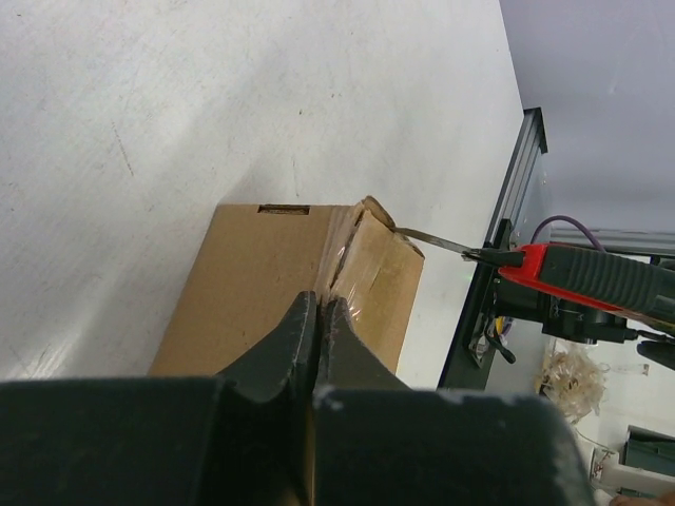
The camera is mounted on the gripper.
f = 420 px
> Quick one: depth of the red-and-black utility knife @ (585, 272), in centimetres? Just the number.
14.4
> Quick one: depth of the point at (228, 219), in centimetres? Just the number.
19.4
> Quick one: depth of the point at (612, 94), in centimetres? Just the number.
57.4
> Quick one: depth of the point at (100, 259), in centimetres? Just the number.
16.4
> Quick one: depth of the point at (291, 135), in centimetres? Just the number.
24.0
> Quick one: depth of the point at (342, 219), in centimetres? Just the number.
15.6
